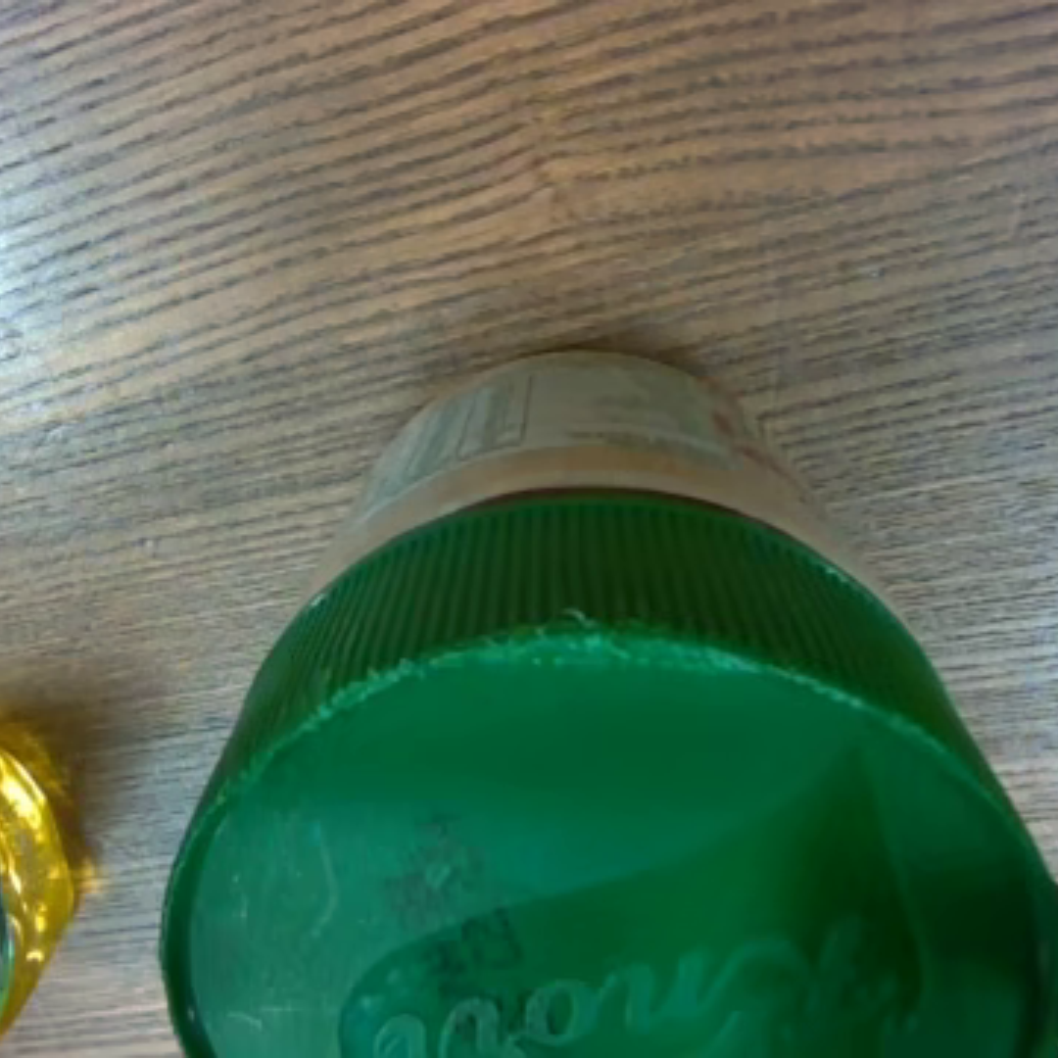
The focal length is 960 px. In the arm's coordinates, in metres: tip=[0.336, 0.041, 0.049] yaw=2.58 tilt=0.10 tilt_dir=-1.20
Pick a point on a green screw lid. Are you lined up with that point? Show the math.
Green screw lid: pixel (601, 662)
Spot straight below the gripper: (449, 877)
Gap right in the image ~ 0.011 m
Gap up in the image ~ 0.034 m
Image right, in the arm's axes = (cos(yaw), sin(yaw)) = (cos(2.58), sin(2.58)) = (-0.846, 0.533)
Image up, in the arm's axes = (-sin(yaw), cos(yaw)) = (-0.533, -0.846)
Move = gap right * image right + gap up * image up = 0.011 * (-0.846, 0.533) + 0.034 * (-0.533, -0.846) = (-0.027, -0.023) m
Goal = tip + move = (0.336, 0.041) + (-0.027, -0.023) = (0.309, 0.018) m
Distance to move = sqrt((-0.027)**2 + (-0.023)**2) = 0.035 m
Lined up (within 0.02 m)? 0.035 >= 0.02, so no
